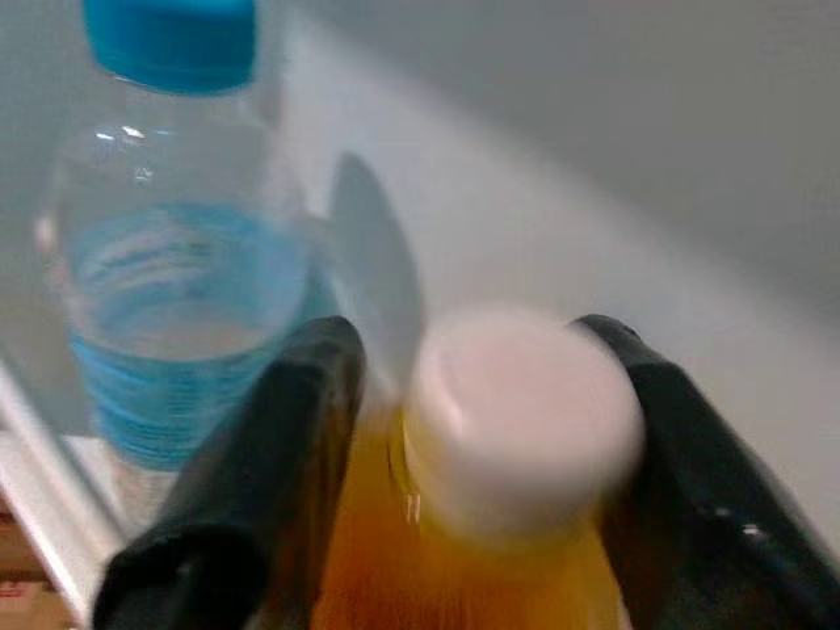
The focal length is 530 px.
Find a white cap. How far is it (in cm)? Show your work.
Pixel: (523, 429)
Edge pixels: (404, 422), (642, 422)
Size in pixels = 642 - 404 = 238 px
Physical size ≈ 3.0 cm
Distance = focal length * physical size / size in pixels = 530 * 3.0 / 238 = 6.7 cm
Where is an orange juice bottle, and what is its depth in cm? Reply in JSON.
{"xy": [465, 532], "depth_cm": 6.8}
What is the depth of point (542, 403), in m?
0.065
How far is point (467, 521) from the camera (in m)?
0.067
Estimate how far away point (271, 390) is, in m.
0.067
